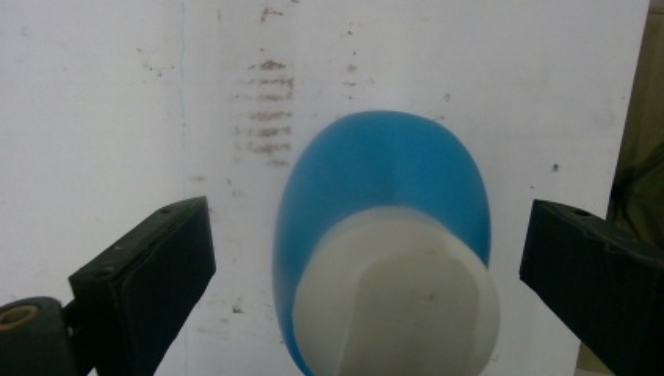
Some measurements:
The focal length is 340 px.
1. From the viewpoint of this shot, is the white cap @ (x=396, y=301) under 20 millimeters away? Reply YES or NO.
NO
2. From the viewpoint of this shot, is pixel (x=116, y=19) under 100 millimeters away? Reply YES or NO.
NO
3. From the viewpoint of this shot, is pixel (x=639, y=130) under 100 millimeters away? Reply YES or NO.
NO
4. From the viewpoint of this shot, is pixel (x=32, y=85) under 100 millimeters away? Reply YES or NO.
NO
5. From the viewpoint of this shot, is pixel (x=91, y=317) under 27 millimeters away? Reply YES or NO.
NO
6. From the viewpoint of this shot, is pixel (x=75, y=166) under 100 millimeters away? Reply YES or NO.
NO
